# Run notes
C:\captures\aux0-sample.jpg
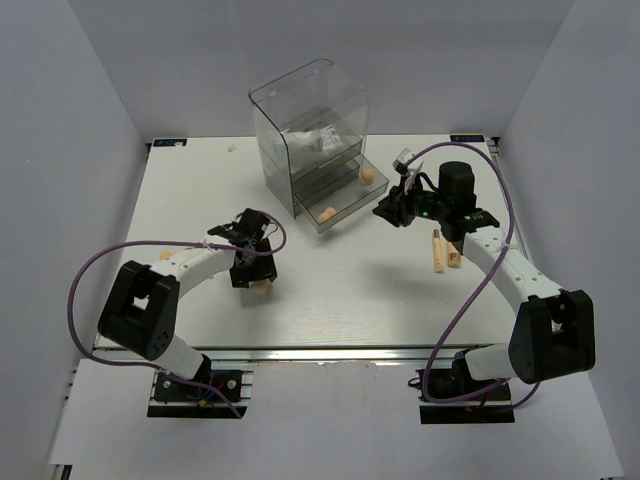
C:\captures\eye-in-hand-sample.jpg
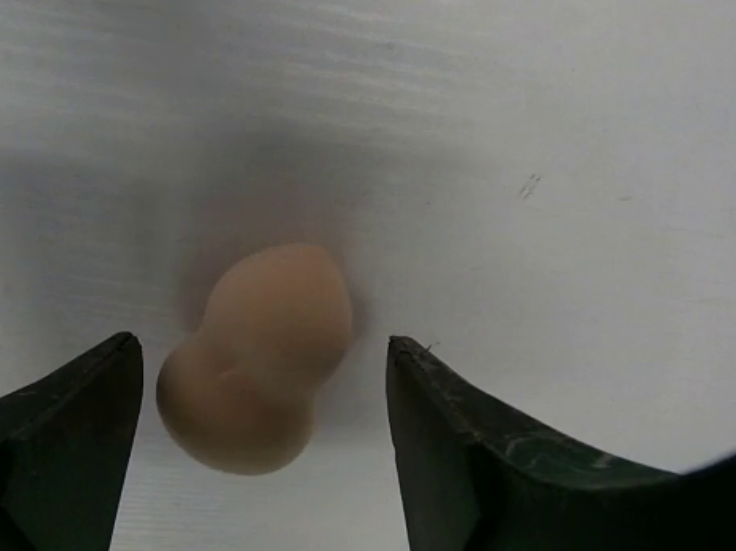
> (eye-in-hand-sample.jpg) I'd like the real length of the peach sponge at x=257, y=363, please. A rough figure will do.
6 cm
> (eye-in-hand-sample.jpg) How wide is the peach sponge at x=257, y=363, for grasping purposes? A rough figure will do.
3 cm
